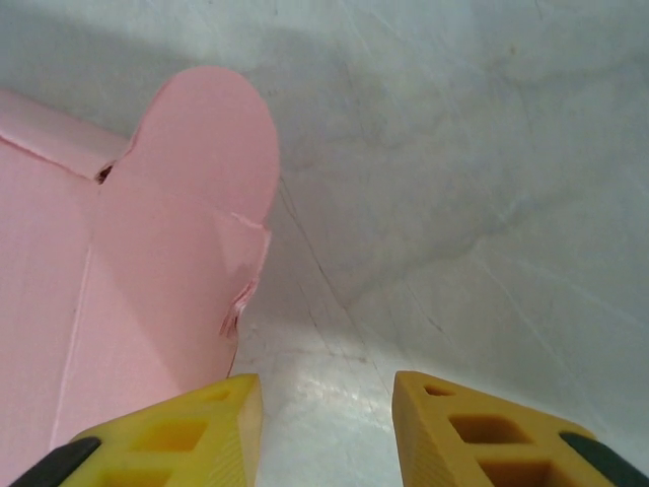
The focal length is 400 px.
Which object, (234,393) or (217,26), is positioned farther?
(217,26)

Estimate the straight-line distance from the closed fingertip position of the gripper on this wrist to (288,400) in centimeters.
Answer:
3.7

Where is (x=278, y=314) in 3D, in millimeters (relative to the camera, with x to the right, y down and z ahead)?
(-13, 21, 122)

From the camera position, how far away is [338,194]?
4.38 inches

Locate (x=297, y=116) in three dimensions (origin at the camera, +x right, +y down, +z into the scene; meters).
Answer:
(-0.006, -0.036, 0.112)

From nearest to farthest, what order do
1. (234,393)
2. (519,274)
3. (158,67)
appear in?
(234,393), (519,274), (158,67)

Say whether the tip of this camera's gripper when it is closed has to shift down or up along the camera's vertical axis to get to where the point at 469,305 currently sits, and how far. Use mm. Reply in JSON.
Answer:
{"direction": "up", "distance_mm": 19}

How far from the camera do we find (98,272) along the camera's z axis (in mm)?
106

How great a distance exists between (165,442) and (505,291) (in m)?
0.084

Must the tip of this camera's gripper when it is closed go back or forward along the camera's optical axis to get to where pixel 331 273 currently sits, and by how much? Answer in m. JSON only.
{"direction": "forward", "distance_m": 0.022}

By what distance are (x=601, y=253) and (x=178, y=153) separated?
0.341 ft

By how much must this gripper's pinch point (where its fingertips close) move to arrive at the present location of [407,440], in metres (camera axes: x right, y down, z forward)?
(0.016, 0.004, -0.013)

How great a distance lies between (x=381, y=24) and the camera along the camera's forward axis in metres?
0.102

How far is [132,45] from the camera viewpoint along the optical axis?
0.125m

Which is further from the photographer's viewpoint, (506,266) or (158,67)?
(158,67)

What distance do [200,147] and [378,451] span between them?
0.327ft

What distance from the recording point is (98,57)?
130 millimetres

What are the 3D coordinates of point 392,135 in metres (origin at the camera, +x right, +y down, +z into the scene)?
(0.019, -0.029, 0.105)

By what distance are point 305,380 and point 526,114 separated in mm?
95

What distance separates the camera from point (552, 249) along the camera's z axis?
9.7 cm

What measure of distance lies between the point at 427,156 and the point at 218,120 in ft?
0.178

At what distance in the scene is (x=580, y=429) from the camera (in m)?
0.064

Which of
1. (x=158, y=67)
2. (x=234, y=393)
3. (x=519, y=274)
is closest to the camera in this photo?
(x=234, y=393)

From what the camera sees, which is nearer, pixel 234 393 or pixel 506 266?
pixel 234 393

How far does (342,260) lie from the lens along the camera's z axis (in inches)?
4.47

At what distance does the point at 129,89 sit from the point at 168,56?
18mm

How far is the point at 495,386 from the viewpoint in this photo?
105mm
